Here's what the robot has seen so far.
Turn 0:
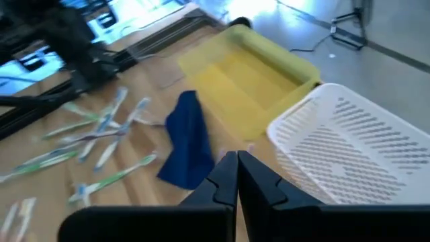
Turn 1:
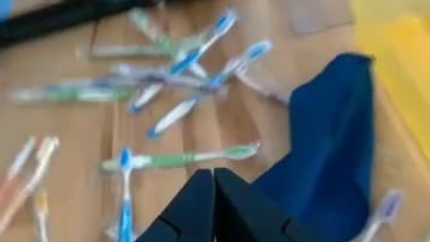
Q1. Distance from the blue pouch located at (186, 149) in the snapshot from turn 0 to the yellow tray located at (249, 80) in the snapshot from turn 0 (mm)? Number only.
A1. 219

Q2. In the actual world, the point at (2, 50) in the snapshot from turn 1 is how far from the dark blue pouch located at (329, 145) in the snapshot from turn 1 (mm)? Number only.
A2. 561

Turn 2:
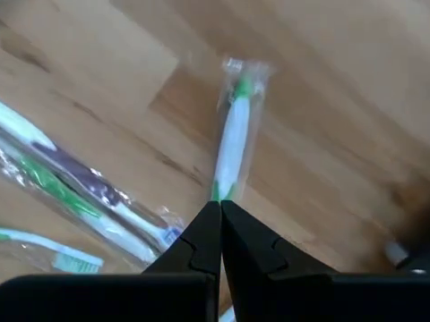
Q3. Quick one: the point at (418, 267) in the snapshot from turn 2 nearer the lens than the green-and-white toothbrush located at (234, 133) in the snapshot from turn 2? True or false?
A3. false

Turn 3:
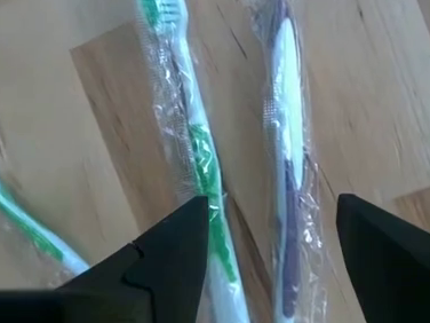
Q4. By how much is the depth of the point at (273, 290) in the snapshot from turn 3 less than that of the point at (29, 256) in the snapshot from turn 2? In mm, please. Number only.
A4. 54

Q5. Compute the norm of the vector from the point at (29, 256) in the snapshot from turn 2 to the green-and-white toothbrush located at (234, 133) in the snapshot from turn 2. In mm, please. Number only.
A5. 172

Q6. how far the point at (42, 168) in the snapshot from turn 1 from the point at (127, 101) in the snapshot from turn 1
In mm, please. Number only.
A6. 135

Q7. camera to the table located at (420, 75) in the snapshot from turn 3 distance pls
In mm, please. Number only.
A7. 127

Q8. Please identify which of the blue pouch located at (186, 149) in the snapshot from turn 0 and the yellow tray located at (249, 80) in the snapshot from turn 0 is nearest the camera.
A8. blue pouch

